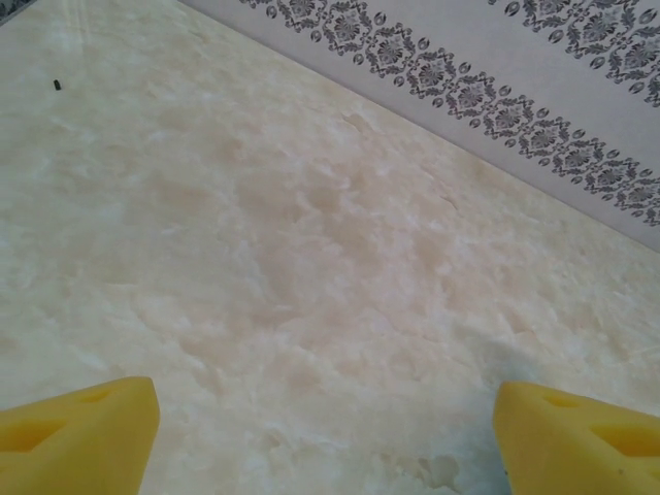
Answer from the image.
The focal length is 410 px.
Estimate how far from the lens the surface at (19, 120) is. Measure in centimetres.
approximately 34 cm
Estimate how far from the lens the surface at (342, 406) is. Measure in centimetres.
approximately 33 cm
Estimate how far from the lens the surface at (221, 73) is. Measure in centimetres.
approximately 46 cm
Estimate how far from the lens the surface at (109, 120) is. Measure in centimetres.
approximately 38 cm
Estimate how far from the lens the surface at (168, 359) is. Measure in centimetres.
approximately 30 cm
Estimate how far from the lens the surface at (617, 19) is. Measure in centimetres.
approximately 42 cm
